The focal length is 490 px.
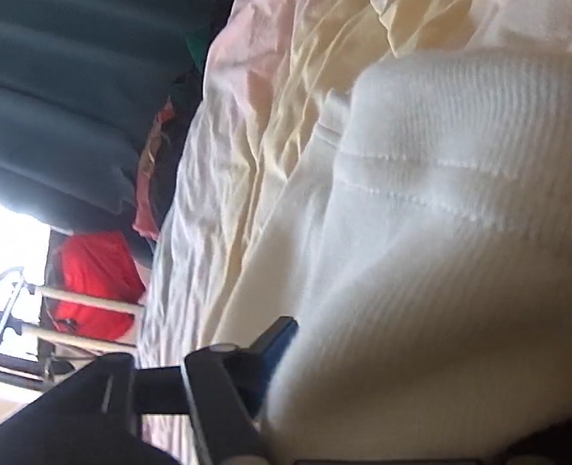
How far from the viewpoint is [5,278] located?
1343 millimetres

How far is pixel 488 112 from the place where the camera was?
0.063m

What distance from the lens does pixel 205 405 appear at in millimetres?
79

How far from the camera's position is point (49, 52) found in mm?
1461

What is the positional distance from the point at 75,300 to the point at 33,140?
565 mm

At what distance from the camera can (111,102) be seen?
1.572 metres

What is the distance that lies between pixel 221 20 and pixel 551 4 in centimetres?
120.9

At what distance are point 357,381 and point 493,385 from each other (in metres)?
0.019

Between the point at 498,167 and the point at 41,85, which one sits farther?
the point at 41,85

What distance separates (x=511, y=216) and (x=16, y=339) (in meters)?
2.239

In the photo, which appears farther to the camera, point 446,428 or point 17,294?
point 17,294

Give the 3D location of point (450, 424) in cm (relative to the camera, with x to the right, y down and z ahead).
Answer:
(2.1, 2.6, 6.0)

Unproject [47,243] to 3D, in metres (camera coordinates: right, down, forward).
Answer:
(-0.955, 0.049, 1.782)

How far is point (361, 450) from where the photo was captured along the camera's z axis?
64mm

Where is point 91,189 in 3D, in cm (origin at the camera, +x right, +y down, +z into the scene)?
(-67.2, -13.9, 158.2)

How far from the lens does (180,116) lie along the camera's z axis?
1211 millimetres

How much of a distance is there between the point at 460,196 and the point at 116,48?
67.04 inches

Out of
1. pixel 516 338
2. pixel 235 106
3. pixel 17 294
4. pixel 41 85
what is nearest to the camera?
pixel 516 338

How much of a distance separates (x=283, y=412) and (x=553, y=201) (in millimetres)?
49

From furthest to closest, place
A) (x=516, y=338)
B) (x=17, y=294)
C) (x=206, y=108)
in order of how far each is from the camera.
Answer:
(x=17, y=294)
(x=206, y=108)
(x=516, y=338)

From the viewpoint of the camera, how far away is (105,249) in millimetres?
1408

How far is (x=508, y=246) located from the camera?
0.192 ft

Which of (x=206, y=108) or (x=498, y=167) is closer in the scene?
(x=498, y=167)
